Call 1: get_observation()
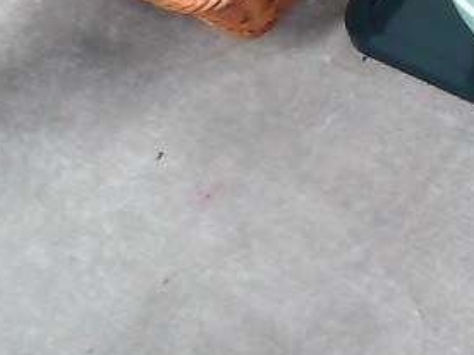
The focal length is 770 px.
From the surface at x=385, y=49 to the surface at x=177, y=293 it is 6.5 inches.
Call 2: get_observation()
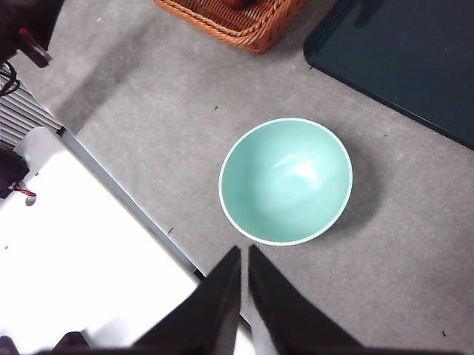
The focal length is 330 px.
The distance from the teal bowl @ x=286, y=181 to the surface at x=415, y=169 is 4.8 inches.
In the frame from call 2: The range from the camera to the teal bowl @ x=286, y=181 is 13.9 inches.
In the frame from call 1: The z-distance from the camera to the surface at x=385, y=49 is 16.0 inches.
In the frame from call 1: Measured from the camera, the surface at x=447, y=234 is 13.5 inches away.
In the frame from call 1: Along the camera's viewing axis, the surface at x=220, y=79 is 17.5 inches out.
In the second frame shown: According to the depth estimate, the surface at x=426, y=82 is 13.2 inches from the camera.
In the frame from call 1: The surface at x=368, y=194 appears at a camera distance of 14.6 inches.
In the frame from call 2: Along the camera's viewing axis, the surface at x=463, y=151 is 12.0 inches out.
